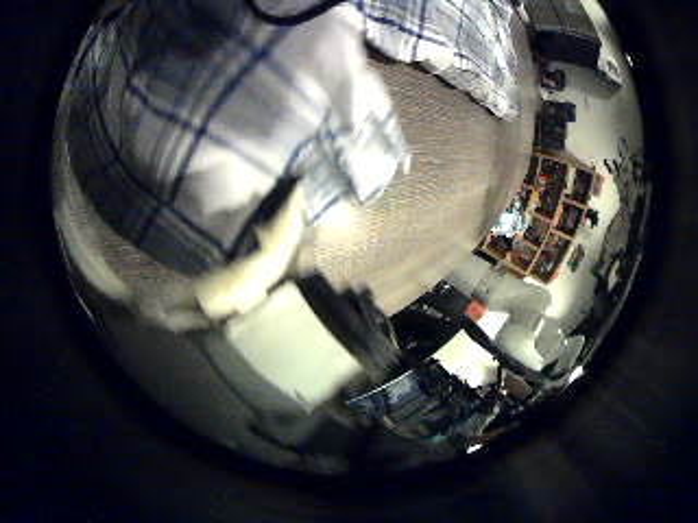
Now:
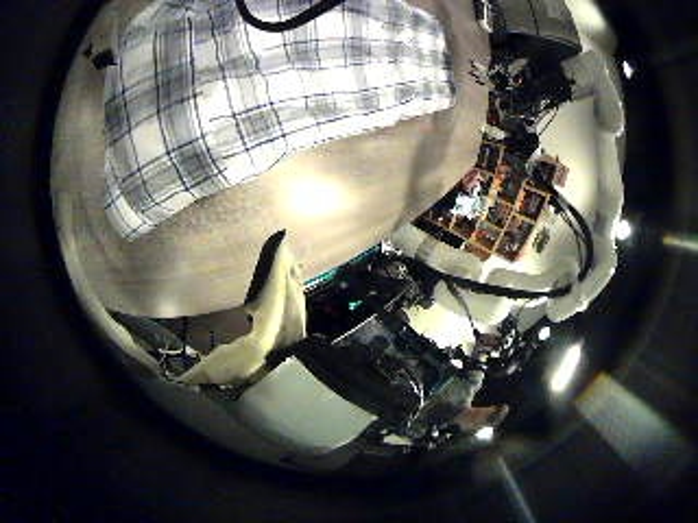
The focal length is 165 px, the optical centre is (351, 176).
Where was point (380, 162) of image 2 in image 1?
[464, 144]
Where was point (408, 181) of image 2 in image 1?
[487, 188]
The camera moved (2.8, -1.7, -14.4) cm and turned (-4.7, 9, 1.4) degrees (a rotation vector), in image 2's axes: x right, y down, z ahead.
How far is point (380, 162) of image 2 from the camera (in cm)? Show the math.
In image 1: (464, 144)
Lens distortion: too large to triangulate
Estimated depth ≈ 28.1 cm
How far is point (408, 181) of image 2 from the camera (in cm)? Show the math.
In image 1: (487, 188)
Lens distortion: too large to triangulate
Estimated depth ≈ 35.9 cm
